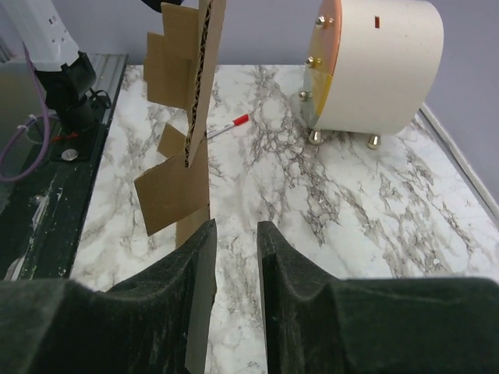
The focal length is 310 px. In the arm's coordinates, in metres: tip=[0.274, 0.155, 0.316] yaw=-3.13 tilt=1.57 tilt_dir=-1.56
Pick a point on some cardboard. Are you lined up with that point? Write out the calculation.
Cardboard: pixel (182, 42)
Going straight down, the gripper lands at: (224, 357)
Gap right in the picture: about -0.051 m
Gap up in the picture: about 0.199 m
Picture right, in the arm's axes = (cos(yaw), sin(yaw)) = (cos(-3.13), sin(-3.13)) = (-1.000, -0.012)
Picture up, in the arm's axes = (-sin(yaw), cos(yaw)) = (0.012, -1.000)
Move = gap right * picture right + gap up * picture up = -0.051 * (-1.000, -0.012) + 0.199 * (0.012, -1.000) = (0.053, -0.198) m
Target = tip + move = (0.274, 0.155) + (0.053, -0.198) = (0.327, -0.043) m
Length of the move = sqrt(0.053^2 + (-0.198)^2) = 0.205 m
Lined up (within 0.02 m)? 0.205 >= 0.02, so no
